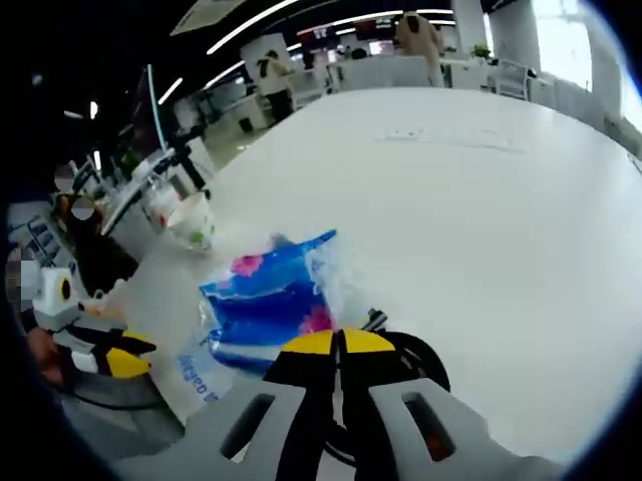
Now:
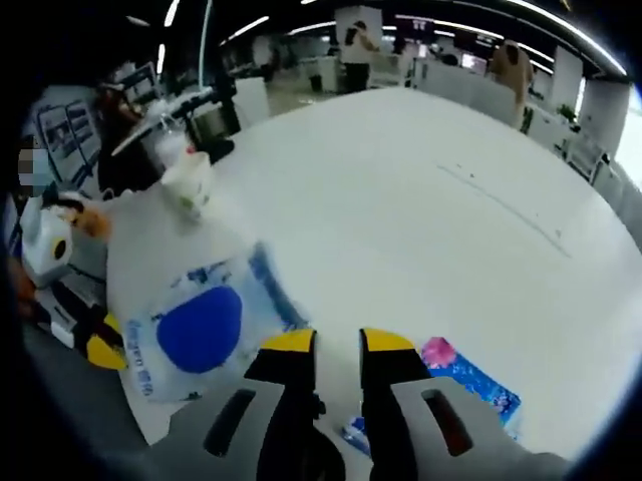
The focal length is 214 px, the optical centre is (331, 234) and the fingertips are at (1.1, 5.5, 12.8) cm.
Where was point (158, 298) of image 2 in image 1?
[198, 325]
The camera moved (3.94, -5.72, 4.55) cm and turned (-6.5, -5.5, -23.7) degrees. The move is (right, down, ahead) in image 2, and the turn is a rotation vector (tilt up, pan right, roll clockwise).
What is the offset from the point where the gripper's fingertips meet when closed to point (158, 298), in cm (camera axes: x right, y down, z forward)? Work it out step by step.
Match in image 1: (198, 325)
Lens distortion: too large to triangulate
Depth by eye ≈ 18.5 cm
Right of the camera ≈ -20.7 cm
Down from the camera ≈ 7.6 cm
From the fingertips = (right, down, depth) - fingertips = (-20.7, 7.6, 18.5) - (1.1, 5.5, 12.8) = (-21.8, 2.1, 5.7) cm
Is that point where the fingertips would close? no
